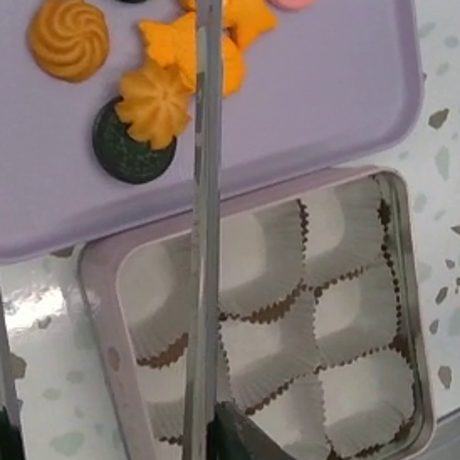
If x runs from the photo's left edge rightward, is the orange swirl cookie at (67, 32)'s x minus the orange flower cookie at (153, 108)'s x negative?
yes
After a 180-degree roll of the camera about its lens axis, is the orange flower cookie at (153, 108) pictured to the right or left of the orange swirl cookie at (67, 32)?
left
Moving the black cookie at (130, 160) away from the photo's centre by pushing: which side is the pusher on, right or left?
right
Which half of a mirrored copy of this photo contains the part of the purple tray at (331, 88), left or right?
left
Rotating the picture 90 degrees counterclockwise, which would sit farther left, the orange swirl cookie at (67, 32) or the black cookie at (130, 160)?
the orange swirl cookie
